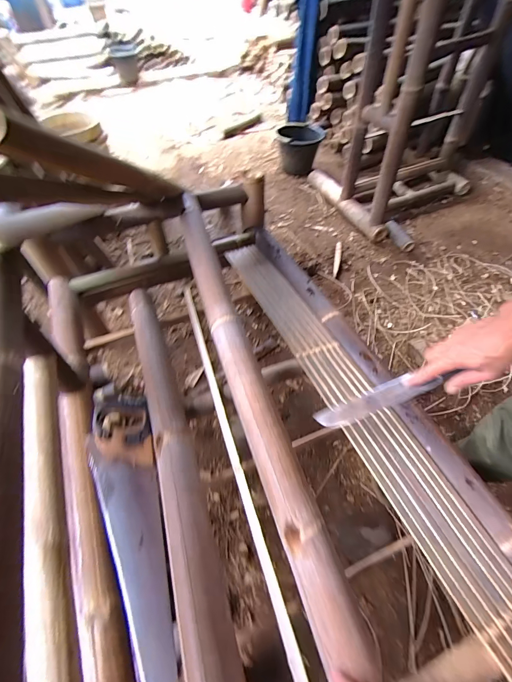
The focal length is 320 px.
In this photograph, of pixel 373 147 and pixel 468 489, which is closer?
pixel 468 489

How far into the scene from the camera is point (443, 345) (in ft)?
1.51

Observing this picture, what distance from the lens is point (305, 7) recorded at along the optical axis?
177.6 centimetres

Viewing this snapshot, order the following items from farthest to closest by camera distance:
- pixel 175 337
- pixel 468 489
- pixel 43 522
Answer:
1. pixel 175 337
2. pixel 468 489
3. pixel 43 522

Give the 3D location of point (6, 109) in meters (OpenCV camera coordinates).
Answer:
(-0.816, -0.757, 1.041)

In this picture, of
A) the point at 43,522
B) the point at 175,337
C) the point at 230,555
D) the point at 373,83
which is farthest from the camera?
the point at 373,83

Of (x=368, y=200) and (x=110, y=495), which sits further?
(x=368, y=200)

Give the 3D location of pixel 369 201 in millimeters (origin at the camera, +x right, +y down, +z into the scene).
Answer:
(626, -774, 1767)

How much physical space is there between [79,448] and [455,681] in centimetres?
67.1

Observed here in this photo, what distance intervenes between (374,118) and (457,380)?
1291 millimetres

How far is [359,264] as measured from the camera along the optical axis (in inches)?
56.25

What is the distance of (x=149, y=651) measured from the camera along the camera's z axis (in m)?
0.44

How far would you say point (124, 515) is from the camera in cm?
53.4

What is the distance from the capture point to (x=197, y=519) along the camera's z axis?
50.0 cm

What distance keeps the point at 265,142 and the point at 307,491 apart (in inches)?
89.42

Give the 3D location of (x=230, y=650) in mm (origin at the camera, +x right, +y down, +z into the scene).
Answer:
(-31, 372, 382)

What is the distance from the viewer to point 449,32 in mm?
1683

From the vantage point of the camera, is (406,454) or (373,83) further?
(373,83)

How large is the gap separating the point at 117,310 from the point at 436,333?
3.883ft

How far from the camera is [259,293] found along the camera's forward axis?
88.4cm

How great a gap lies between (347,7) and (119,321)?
81.86 inches

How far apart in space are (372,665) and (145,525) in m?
0.36

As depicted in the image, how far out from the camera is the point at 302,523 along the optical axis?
452mm
